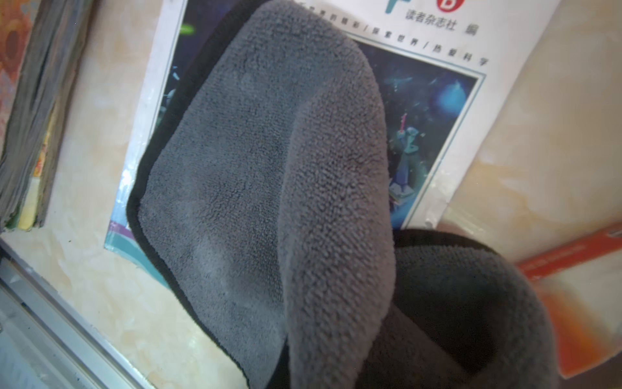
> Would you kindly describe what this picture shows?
A folded, plush grey cloth lies over a magazine or book with Chinese text on a pale, marbled surface, with a reddish-orange item at the right and a stack of papers at the upper left.
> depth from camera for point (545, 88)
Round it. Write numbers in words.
Nine centimetres
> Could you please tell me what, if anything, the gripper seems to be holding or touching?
No gripper fingers are clearly visible, but a soft, fuzzy cloth fills the view right in front of the camera, so it may be held or touched.
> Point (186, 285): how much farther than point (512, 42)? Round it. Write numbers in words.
Five centimetres
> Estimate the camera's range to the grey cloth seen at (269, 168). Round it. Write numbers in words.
Eleven centimetres
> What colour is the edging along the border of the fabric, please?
Black
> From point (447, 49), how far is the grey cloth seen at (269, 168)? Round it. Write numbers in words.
Ten centimetres
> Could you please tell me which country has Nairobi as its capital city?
Kenya
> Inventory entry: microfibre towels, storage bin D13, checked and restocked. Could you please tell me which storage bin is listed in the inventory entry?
Bin D13
